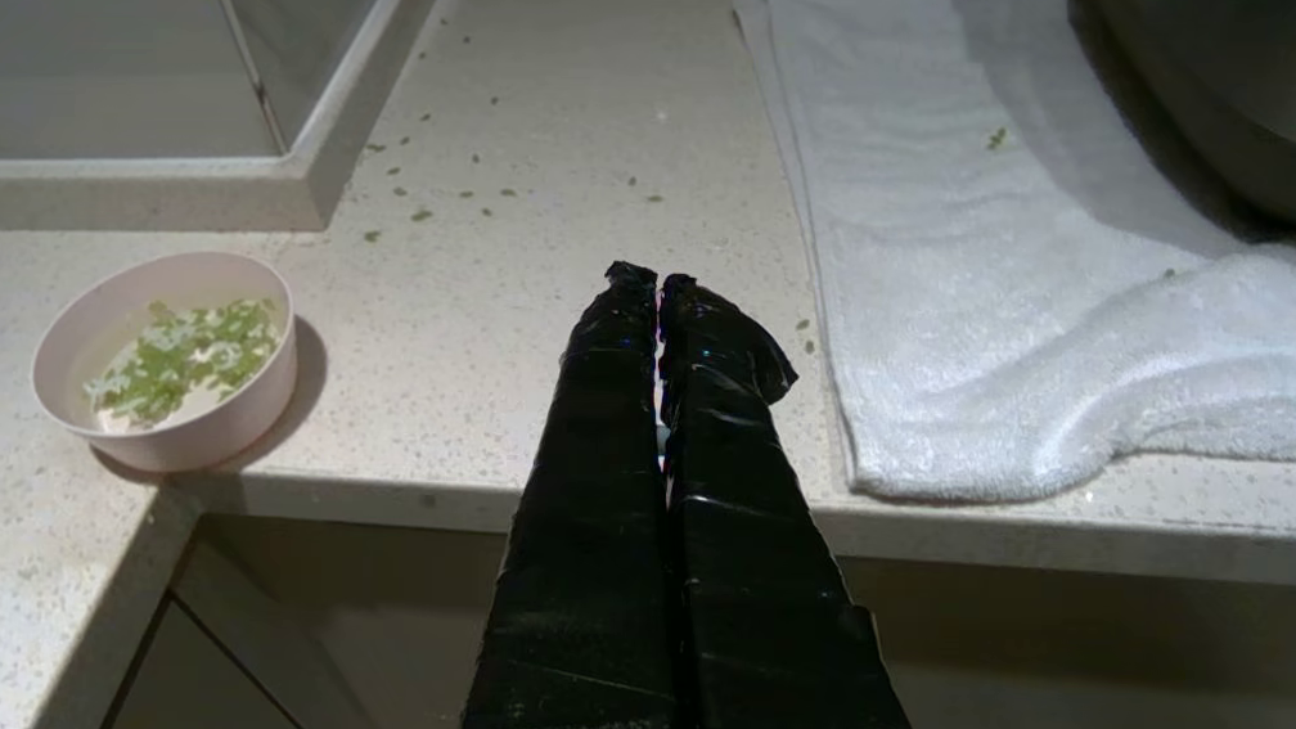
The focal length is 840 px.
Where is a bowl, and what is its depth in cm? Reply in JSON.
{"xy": [193, 279], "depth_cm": 43.2}
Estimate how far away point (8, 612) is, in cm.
35.3
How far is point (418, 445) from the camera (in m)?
0.396
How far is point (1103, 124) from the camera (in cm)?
50.0
